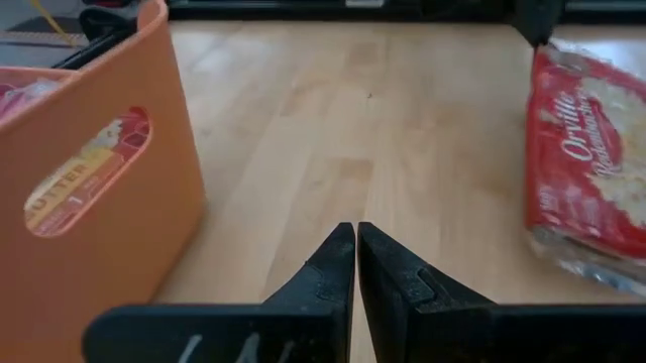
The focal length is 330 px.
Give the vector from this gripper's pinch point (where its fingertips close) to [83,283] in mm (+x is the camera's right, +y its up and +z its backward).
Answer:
(-100, -18, -11)

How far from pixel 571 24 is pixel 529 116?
320 millimetres

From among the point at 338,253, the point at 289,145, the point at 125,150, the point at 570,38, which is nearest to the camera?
the point at 338,253

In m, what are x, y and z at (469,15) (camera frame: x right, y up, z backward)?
(0.189, 0.223, -0.425)

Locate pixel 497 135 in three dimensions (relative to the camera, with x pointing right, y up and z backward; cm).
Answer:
(13.7, 4.0, -25.9)

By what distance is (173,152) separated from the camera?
15.9cm

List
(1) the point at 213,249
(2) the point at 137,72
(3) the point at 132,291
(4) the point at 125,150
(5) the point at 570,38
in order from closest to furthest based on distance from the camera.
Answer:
(2) the point at 137,72, (3) the point at 132,291, (4) the point at 125,150, (1) the point at 213,249, (5) the point at 570,38

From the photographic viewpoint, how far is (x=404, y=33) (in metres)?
0.42

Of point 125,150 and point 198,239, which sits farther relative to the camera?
point 198,239

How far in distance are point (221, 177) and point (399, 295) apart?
20.3cm

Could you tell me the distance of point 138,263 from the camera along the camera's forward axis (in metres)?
0.15

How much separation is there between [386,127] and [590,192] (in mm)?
148

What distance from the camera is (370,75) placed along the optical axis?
34.2cm

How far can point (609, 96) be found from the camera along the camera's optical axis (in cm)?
20.9

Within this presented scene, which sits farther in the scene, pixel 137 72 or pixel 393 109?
pixel 393 109

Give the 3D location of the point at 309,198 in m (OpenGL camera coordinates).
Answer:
(-0.011, -0.009, -0.223)

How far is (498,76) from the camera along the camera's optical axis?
32.6cm

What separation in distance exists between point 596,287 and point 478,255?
57mm

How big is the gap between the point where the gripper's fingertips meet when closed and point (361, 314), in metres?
0.07

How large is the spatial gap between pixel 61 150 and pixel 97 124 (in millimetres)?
15

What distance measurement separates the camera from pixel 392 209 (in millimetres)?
212

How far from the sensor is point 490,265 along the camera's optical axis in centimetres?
18.0

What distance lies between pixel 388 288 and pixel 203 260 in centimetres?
15.1

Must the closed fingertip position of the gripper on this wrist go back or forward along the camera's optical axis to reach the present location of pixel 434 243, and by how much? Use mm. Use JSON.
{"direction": "forward", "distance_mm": 83}

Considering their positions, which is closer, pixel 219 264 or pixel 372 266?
pixel 372 266

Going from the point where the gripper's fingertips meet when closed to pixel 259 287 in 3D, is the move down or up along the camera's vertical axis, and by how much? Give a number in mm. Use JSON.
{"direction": "down", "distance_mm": 37}

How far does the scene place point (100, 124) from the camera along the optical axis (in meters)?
0.11
